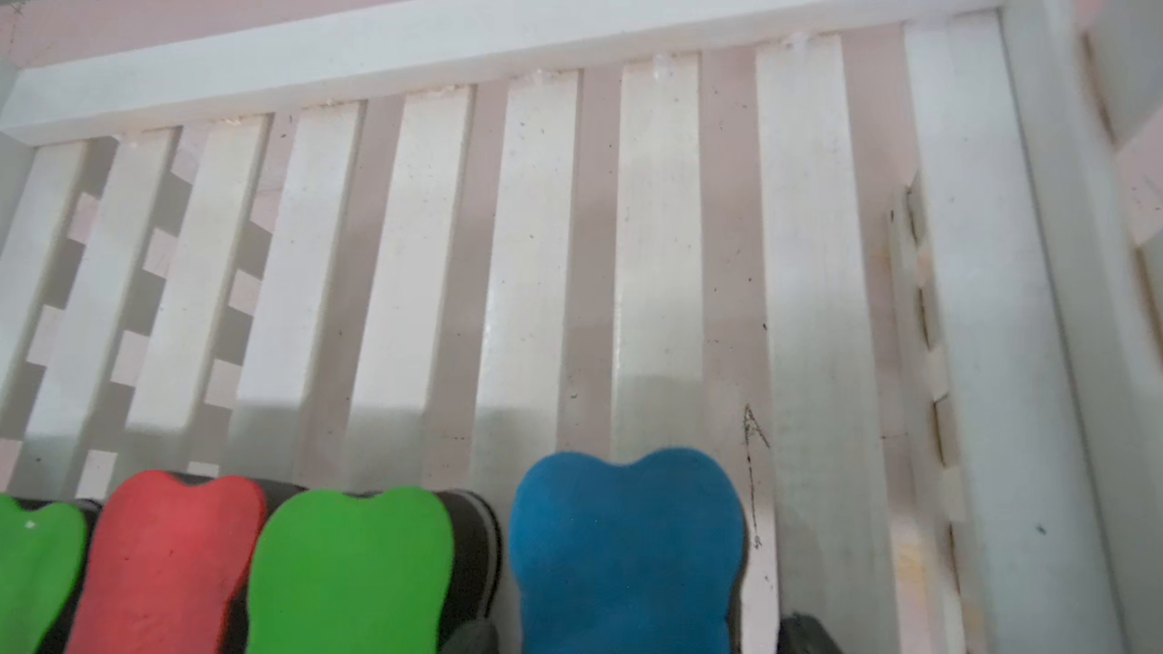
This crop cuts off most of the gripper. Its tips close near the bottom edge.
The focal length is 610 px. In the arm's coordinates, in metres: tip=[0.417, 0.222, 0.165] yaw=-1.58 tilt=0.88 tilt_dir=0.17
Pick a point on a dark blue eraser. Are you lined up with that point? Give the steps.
Dark blue eraser: pixel (626, 622)
Spot straight below the gripper: (632, 652)
Error right in the picture ≈ 0.001 m
Error up in the picture ≈ 0.004 m
Picture right, in the arm's axes = (cos(yaw), sin(yaw)) = (cos(-1.58), sin(-1.58)) = (-0.009, -1.000)
Picture up, in the arm's axes = (-sin(yaw), cos(yaw)) = (1.000, -0.009)
Move = error right × picture right + error up × picture up = 0.001 × (-0.009, -1.000) + 0.004 × (1.000, -0.009) = (0.004, -0.001) m
Goal = tip + move = (0.417, 0.222) + (0.004, -0.001) = (0.421, 0.221) m
Distance to move = √(0.004² + (-0.001)²) = 0.004 m
Lined up (within 0.02 m)? 0.004 < 0.02, so yes
